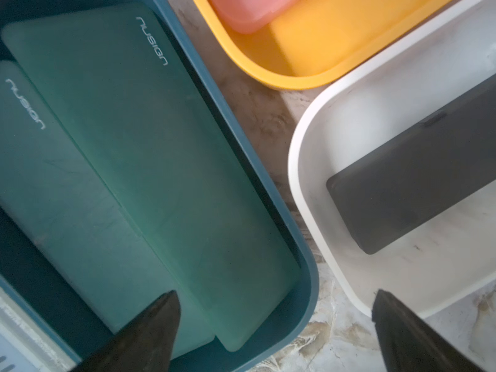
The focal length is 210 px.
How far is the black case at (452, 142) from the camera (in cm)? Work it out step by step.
Actual size ≈ 7.3 cm
Edges: (434, 112), (480, 187)
Size in pixels = √((480 - 434)² + (187 - 112)²) = 88 px
Distance = focal length · actual size / size in pixels = 210 · 7.3 / 88 = 17.4 cm
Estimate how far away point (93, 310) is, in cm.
15.0
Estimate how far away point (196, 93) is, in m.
0.132
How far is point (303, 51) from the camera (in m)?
0.168
